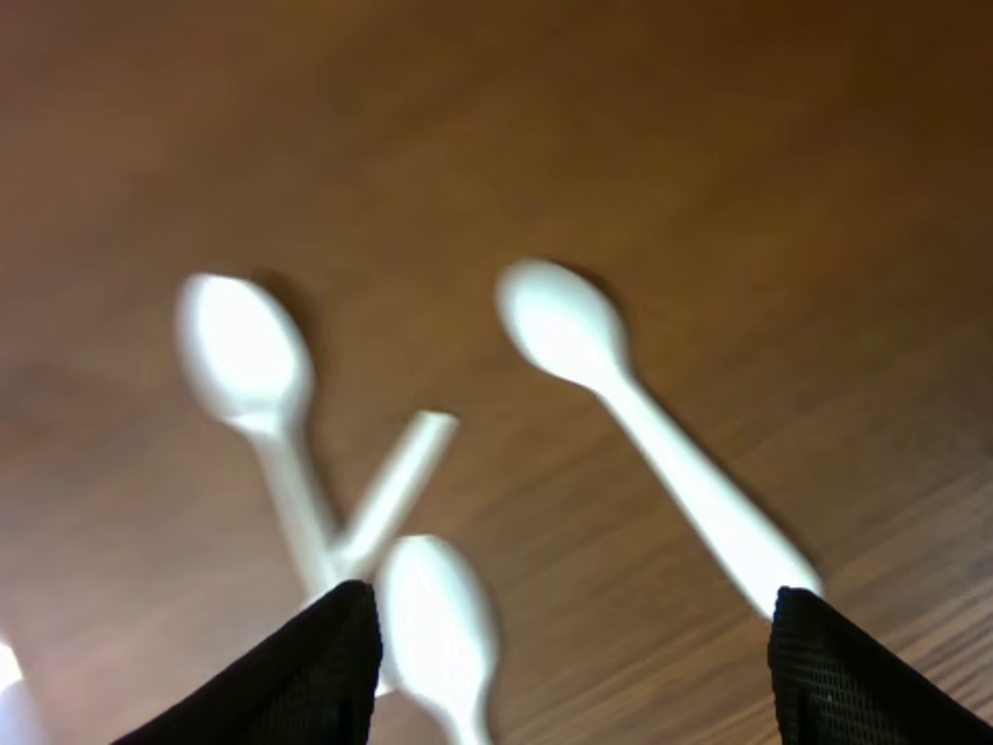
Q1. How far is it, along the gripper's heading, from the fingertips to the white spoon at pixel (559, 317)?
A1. About 17.0 centimetres.

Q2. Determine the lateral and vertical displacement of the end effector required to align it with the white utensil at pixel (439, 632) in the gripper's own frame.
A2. 5.0 centimetres to the left, 11.8 centimetres down.

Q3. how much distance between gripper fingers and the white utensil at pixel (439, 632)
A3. About 17.0 centimetres.

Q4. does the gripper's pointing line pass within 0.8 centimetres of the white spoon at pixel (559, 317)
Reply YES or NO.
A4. NO.

